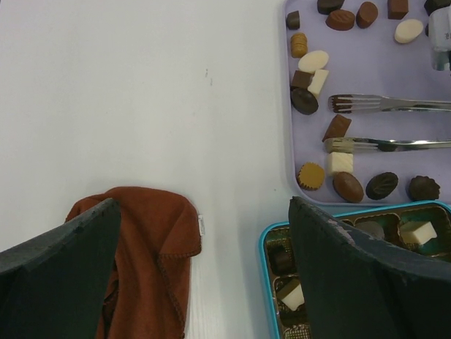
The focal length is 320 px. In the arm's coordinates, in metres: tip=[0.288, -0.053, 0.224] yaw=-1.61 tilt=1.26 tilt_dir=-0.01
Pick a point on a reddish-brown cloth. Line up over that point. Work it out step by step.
Reddish-brown cloth: at (147, 293)
Where the gripper would land: (223, 251)
Error right in the picture ≈ -0.074 m
Error up in the picture ≈ -0.041 m
Picture right, in the arm's axes = (cos(yaw), sin(yaw)) = (cos(-1.61), sin(-1.61)) = (-0.039, -0.999)
Picture up, in the arm's axes = (-sin(yaw), cos(yaw)) = (0.999, -0.039)
Move = error right × picture right + error up × picture up = -0.074 × (-0.039, -0.999) + (-0.041) × (0.999, -0.039) = (-0.038, 0.076) m
New position = tip + move = (0.288, -0.053) + (-0.038, 0.076) = (0.250, 0.023) m
Distance to move = √((-0.038)² + 0.076²) = 0.085 m
Already lined up (within 0.02 m)? 0.085 ≥ 0.02, so no
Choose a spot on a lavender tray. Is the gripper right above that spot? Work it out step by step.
Lavender tray: at (379, 67)
Where the gripper would land: (223, 251)
Error right in the picture ≈ 0.207 m
Error up in the picture ≈ 0.220 m
Picture right, in the arm's axes = (cos(yaw), sin(yaw)) = (cos(-1.61), sin(-1.61)) = (-0.039, -0.999)
Picture up, in the arm's axes = (-sin(yaw), cos(yaw)) = (0.999, -0.039)
Move = error right × picture right + error up × picture up = 0.207 × (-0.039, -0.999) + 0.220 × (0.999, -0.039) = (0.212, -0.215) m
New position = tip + move = (0.288, -0.053) + (0.212, -0.215) = (0.500, -0.268) m
Distance to move = √(0.212² + (-0.215)²) = 0.302 m
Lined up (within 0.02 m)? 0.302 ≥ 0.02, so no
